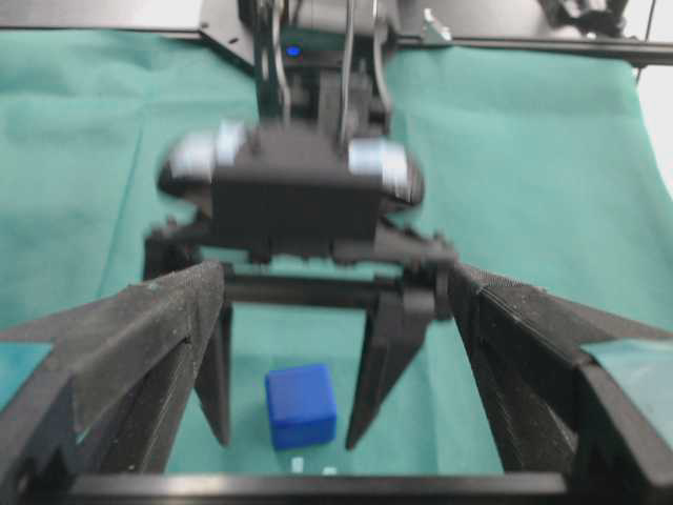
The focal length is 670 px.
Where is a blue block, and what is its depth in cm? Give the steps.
Pixel: (302, 404)
Edges: (295, 366), (306, 448)
Apparent span = sqrt((306 - 295)^2 + (448 - 366)^2) = 83 px
Real span ≈ 5.2 cm
Distance from the camera = focal length * real span / apparent span = 670 * 5.2 / 83 = 42.0 cm
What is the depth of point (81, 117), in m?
0.59
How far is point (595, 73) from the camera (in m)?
0.66
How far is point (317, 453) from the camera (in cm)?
41.5
